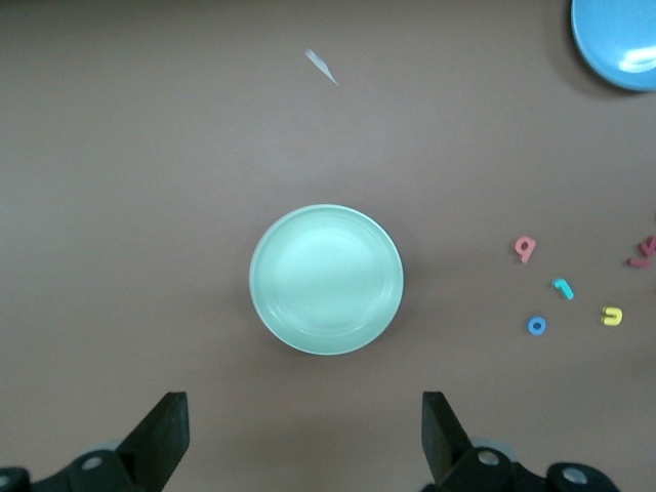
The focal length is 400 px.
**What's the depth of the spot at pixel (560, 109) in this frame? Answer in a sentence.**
By my estimate, the spot at pixel (560, 109) is 517 mm from the camera.

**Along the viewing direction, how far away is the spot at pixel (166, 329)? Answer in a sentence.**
The camera is separated from the spot at pixel (166, 329) by 547 mm.

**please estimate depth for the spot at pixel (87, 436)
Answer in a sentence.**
The depth of the spot at pixel (87, 436) is 565 mm.

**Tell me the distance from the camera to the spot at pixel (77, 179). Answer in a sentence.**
In this image, the depth of the spot at pixel (77, 179) is roughly 521 mm.

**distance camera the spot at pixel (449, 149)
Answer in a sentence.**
The spot at pixel (449, 149) appears at a camera distance of 522 mm.

